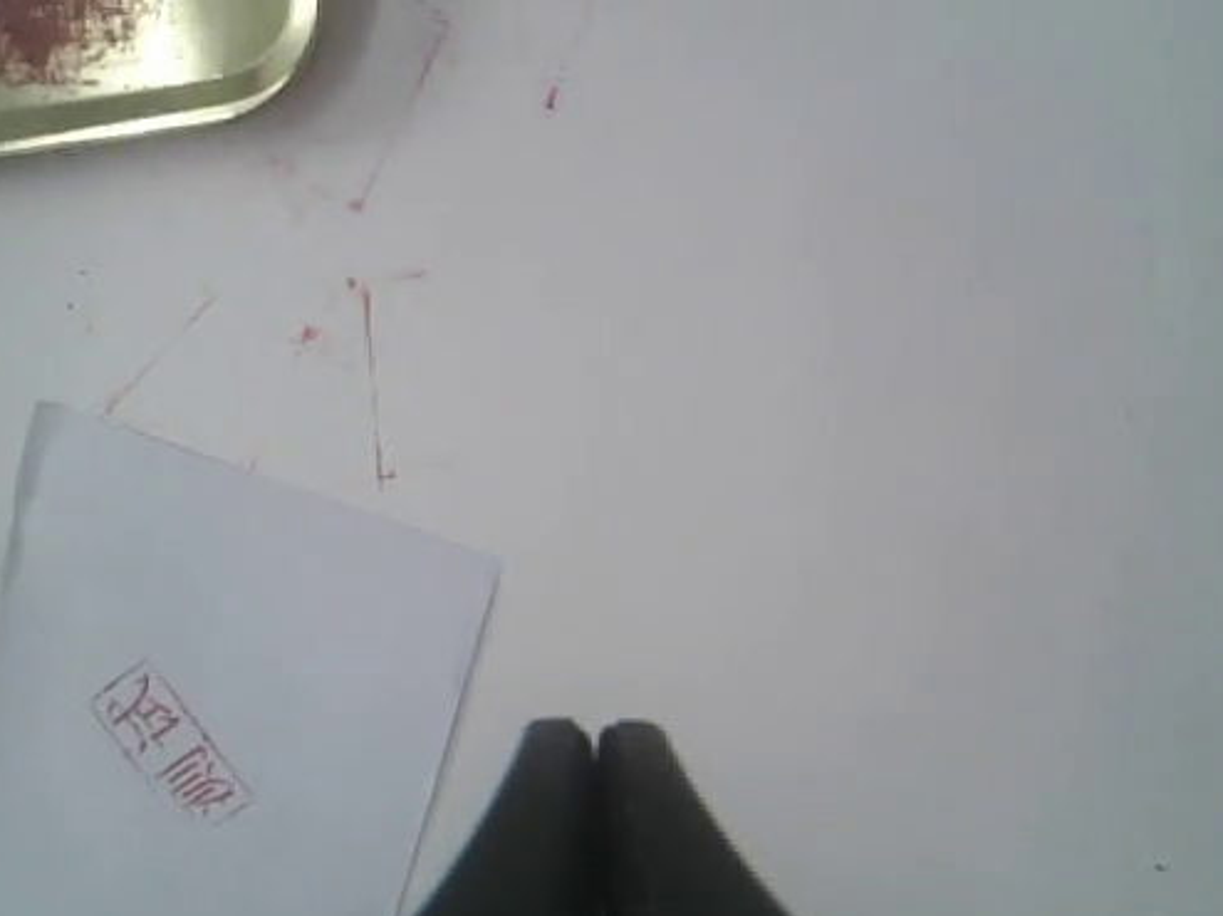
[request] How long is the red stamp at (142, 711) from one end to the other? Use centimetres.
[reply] Around 3.9 centimetres.
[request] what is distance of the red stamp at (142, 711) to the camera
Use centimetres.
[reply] Around 27.0 centimetres.
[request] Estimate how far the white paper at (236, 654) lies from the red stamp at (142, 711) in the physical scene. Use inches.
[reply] Around 1.1 inches.
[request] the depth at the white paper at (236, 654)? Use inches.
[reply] Around 10.4 inches.
